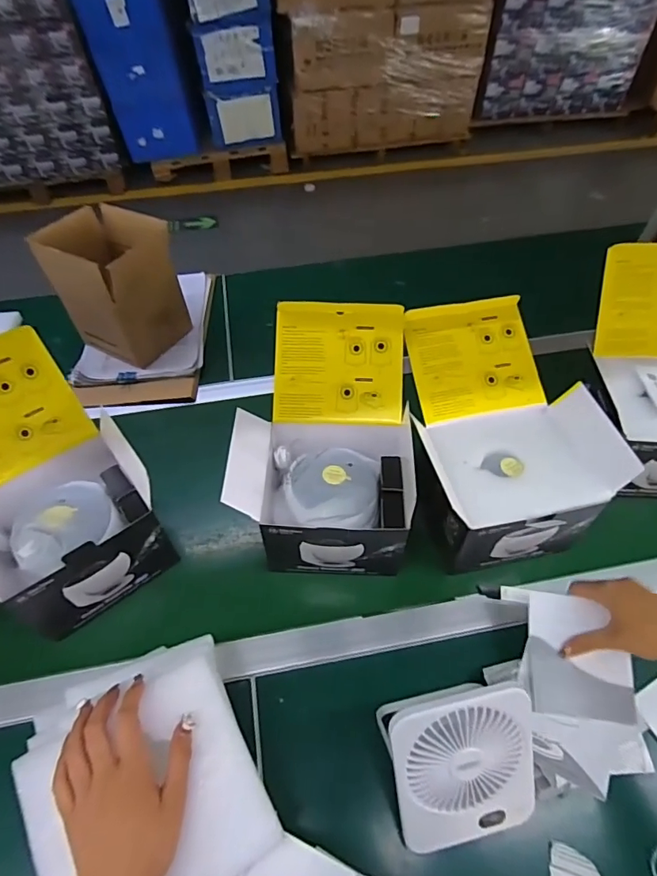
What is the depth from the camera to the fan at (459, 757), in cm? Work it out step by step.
Edge pixels: (451, 689), (451, 847)
Real span across the view ~ 15.2 cm
Span in the image = 847 - 689 = 158 px
Focal length ~ 490 px
Depth = focal length * real span / span in the image = 490 * 15.2 / 158 = 47.1 cm
